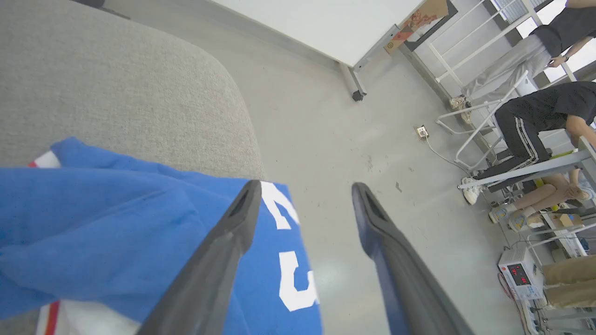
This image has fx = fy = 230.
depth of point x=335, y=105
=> around 1.190 meters
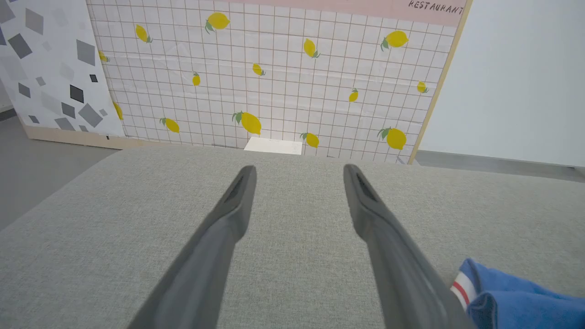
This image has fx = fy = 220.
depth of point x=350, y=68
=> around 0.776 meters
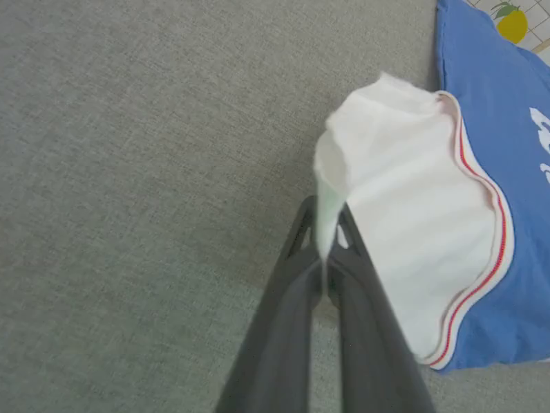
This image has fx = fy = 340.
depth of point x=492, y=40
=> around 0.304 meters
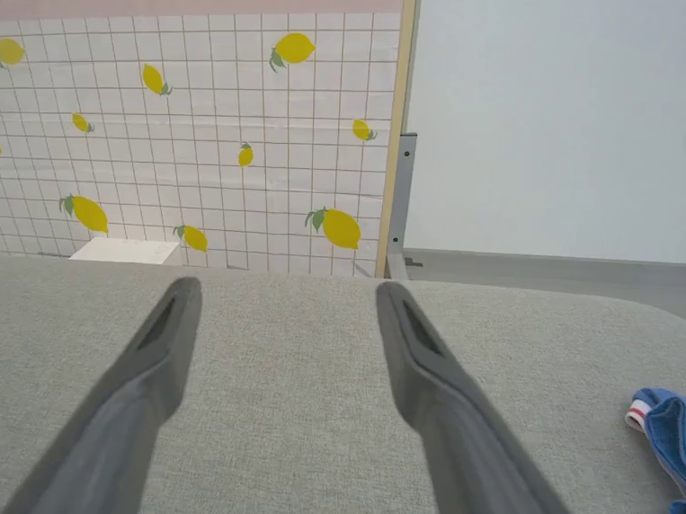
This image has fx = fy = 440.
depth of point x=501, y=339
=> around 0.396 meters
